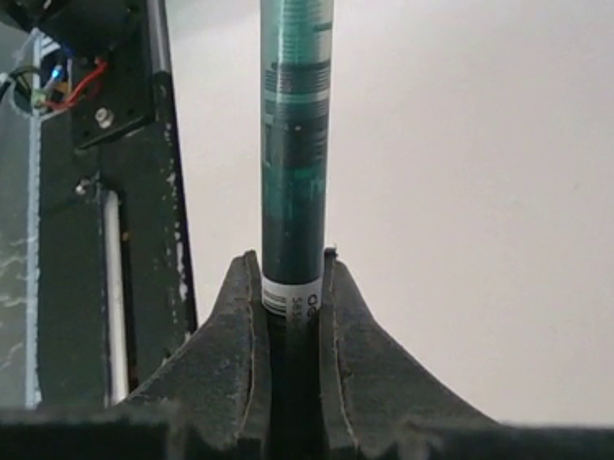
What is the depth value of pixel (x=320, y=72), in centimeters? Roughly 9.6cm from the viewpoint.
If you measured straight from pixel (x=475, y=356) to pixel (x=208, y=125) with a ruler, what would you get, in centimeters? approx 24.0cm
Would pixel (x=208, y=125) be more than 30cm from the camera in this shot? yes
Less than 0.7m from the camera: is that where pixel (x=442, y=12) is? yes
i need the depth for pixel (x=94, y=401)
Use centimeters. Roughly 43.9cm.
